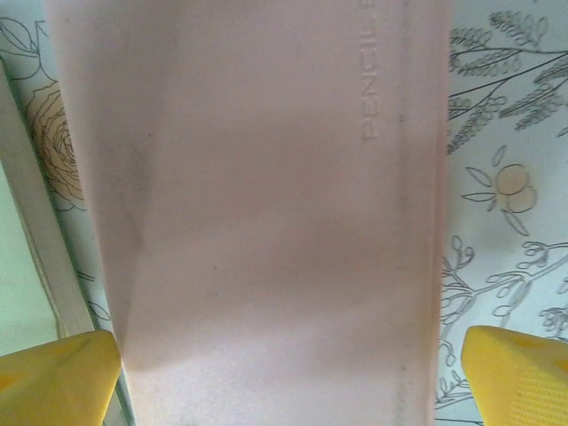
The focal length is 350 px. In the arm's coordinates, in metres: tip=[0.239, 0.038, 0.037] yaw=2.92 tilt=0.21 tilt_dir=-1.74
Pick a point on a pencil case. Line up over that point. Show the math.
Pencil case: pixel (267, 213)
Spot straight below the gripper: (291, 344)
Offset right in the picture ≈ -0.004 m
Offset up in the picture ≈ 0.038 m
Picture right, in the arm's axes = (cos(yaw), sin(yaw)) = (cos(2.92), sin(2.92)) = (-0.976, 0.220)
Picture up, in the arm's axes = (-sin(yaw), cos(yaw)) = (-0.220, -0.976)
Move = offset right · picture right + offset up · picture up = -0.004 · (-0.976, 0.220) + 0.038 · (-0.220, -0.976) = (-0.004, -0.038) m
Goal = tip + move = (0.239, 0.038) + (-0.004, -0.038) = (0.235, 0.000) m
Length of the move = √((-0.004)² + (-0.038)²) = 0.038 m
Lined up before the move (within 0.02 m)? 0.038 ≥ 0.02, so no
